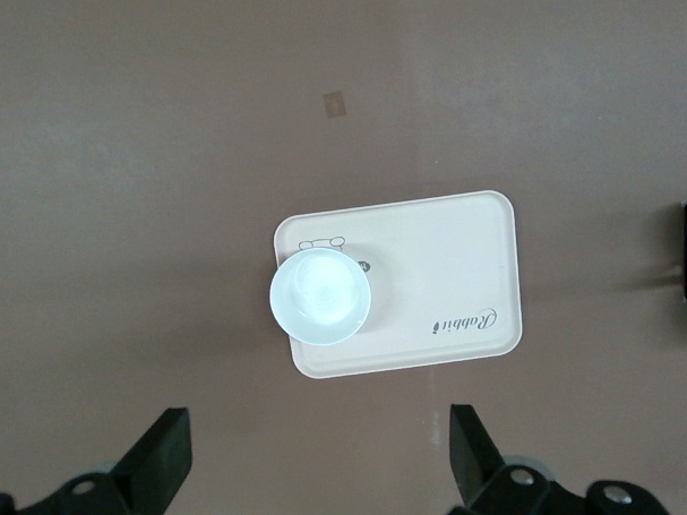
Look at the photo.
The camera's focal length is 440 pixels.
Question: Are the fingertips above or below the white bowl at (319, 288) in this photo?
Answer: The fingertips appear below the white bowl at (319, 288) in the photo.

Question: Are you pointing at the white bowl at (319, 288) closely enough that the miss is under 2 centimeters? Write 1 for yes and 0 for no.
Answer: 0

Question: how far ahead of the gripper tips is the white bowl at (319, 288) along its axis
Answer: Counting only the direction the gripper points, the white bowl at (319, 288) is ahead of the jaw tips by 15.5 inches.

